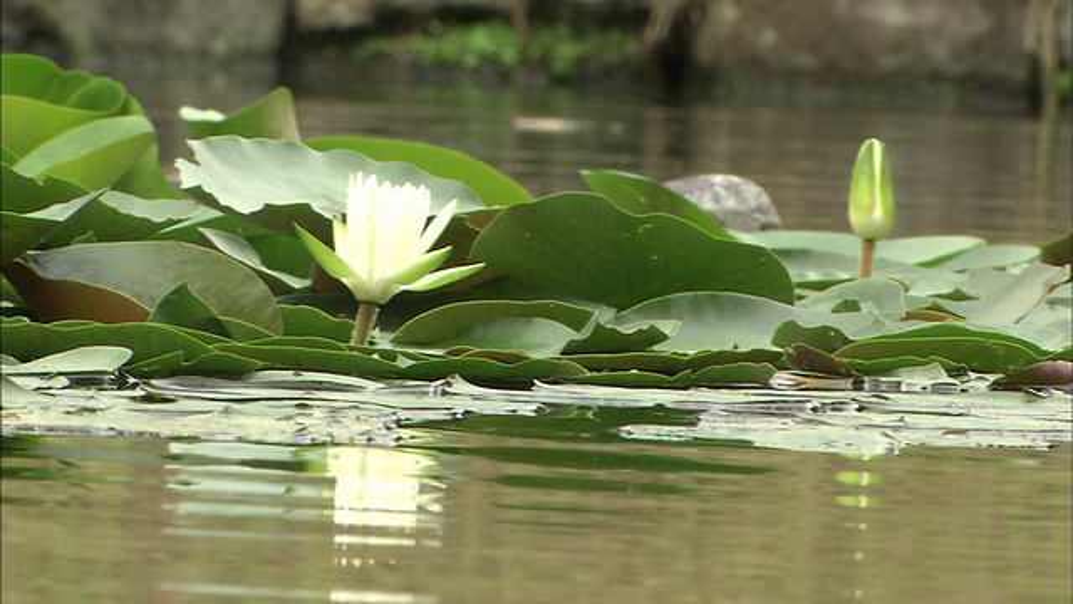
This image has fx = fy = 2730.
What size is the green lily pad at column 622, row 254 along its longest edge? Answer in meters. Around 0.20 m
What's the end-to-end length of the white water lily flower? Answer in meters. Around 0.11 m
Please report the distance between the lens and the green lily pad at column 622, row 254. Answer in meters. Around 1.74 m
